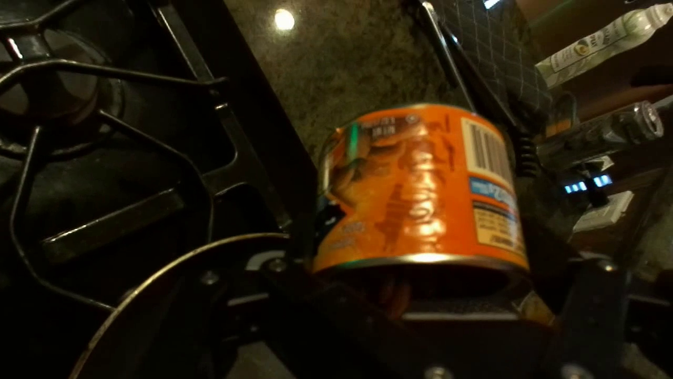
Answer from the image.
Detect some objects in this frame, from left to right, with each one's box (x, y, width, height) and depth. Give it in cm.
- black gas stove: [0, 0, 315, 377]; 25.5 cm
- metal tongs: [413, 0, 115, 134]; 51.8 cm
- white plastic bottle: [536, 3, 137, 85]; 62.1 cm

